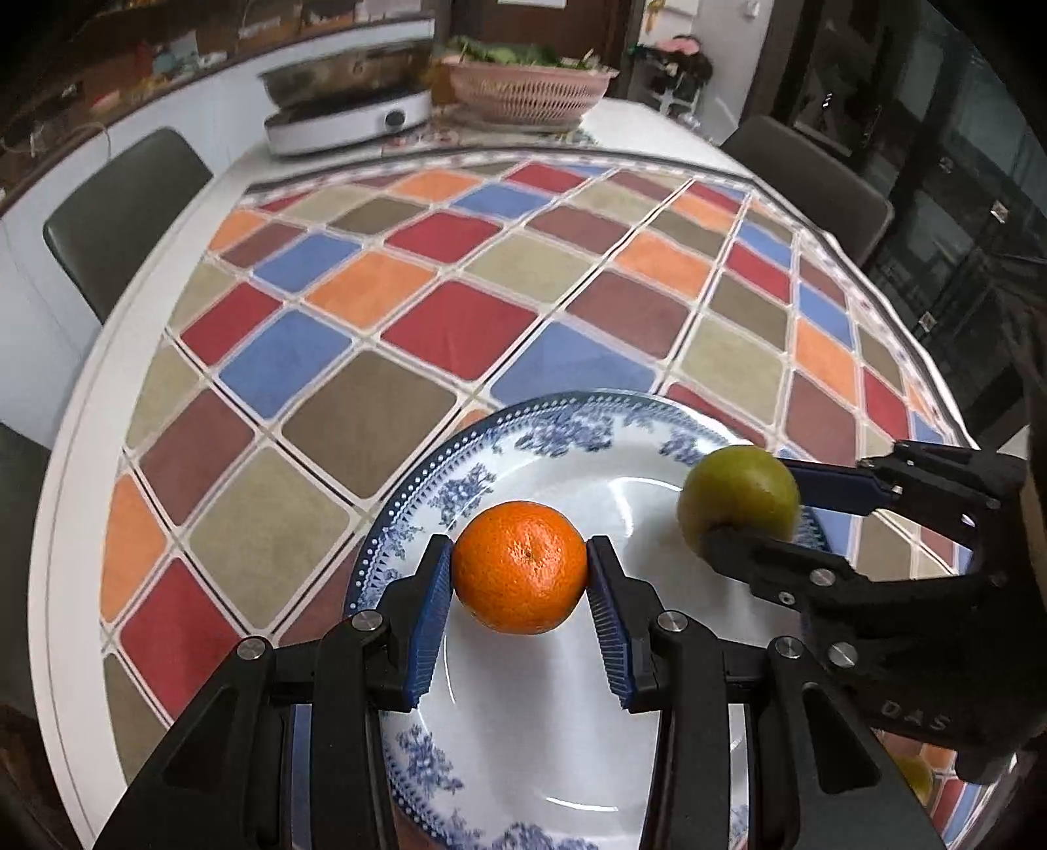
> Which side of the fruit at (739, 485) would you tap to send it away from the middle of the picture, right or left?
Left
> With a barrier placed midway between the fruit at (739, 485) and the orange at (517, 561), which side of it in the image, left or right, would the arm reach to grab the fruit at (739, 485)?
Right
